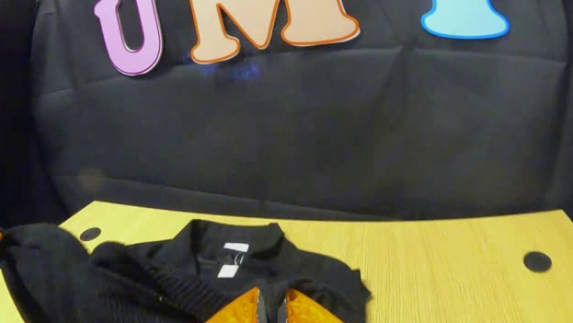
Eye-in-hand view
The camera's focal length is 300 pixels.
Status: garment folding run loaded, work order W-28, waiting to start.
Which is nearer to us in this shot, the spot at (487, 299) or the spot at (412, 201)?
Weighing the spot at (487, 299) against the spot at (412, 201) for camera distance, the nearer is the spot at (487, 299).

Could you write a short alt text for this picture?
Black clothing lies on a light wooden table in front of a dark backdrop with colourful cut-out letters.

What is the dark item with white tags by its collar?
It looks like a black piece of clothing, such as a shirt or jacket.

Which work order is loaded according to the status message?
W-28

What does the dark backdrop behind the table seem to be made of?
Black fabric

